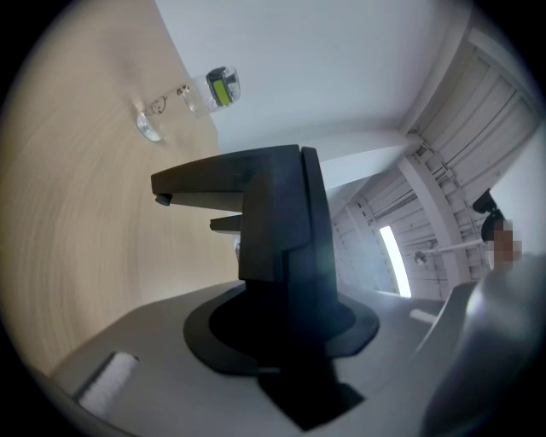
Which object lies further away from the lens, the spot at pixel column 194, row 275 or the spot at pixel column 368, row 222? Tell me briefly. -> The spot at pixel column 368, row 222 is the farther one.
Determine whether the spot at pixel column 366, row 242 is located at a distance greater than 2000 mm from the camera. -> Yep.
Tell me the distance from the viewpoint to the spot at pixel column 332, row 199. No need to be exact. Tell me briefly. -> It's roughly 2459 mm from the lens.
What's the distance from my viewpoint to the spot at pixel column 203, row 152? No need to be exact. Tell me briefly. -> Somewhere near 358 mm.
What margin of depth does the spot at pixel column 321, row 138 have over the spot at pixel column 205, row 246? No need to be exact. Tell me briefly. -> 664 mm behind.
